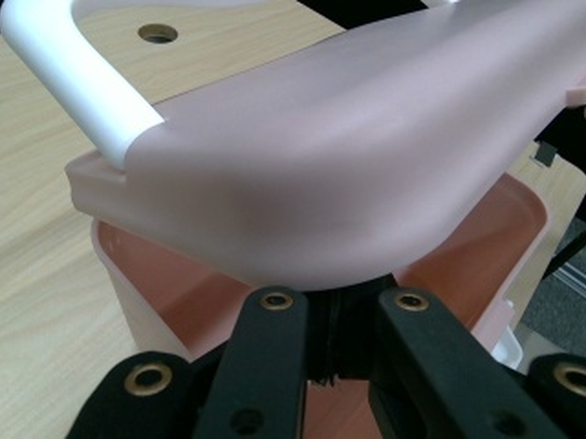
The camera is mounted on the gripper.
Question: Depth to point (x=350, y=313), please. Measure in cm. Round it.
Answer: 8

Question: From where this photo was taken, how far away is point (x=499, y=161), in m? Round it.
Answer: 0.10

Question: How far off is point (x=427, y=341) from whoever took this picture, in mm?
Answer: 63

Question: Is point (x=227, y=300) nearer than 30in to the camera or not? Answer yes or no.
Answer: yes

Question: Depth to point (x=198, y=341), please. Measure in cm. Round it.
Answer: 27

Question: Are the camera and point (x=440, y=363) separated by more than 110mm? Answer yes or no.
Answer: no

